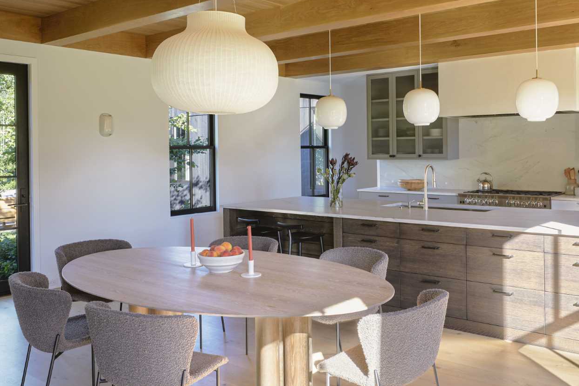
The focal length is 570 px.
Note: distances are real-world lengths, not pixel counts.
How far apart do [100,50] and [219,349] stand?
3.60 metres

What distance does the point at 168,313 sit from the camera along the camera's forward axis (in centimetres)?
364

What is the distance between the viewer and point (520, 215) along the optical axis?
427cm

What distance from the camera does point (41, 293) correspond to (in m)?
2.81

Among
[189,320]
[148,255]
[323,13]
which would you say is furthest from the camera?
[323,13]

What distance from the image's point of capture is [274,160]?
310 inches

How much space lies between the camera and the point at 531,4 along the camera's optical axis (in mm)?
4366

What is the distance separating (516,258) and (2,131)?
4618 mm

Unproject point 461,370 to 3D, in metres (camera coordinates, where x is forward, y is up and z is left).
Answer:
(3.42, -1.06, -1.04)

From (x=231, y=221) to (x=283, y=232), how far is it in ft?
2.52

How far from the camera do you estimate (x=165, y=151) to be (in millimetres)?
6635

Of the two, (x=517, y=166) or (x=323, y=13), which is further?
(x=517, y=166)

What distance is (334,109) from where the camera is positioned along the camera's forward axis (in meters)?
5.04

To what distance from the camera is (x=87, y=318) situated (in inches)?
97.8

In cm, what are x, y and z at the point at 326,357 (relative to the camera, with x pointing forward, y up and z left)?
(364, -103, -24)

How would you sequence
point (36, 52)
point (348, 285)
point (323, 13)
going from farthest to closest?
point (36, 52)
point (323, 13)
point (348, 285)

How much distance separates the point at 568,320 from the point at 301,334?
1930 millimetres

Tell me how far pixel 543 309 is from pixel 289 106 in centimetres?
503

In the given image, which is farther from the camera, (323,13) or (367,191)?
(367,191)

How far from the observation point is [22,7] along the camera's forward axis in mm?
5135

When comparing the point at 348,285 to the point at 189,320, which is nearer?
the point at 189,320

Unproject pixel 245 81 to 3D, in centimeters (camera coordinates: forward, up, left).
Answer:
(259, 51, 20)

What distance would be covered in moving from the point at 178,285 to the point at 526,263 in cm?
233
